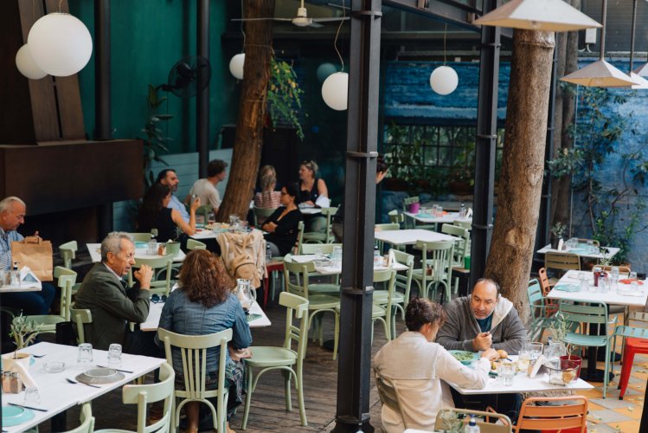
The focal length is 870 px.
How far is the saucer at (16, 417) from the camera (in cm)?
416.4
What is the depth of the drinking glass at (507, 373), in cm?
512.1
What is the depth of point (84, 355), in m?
4.984
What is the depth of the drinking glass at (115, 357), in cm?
502.3
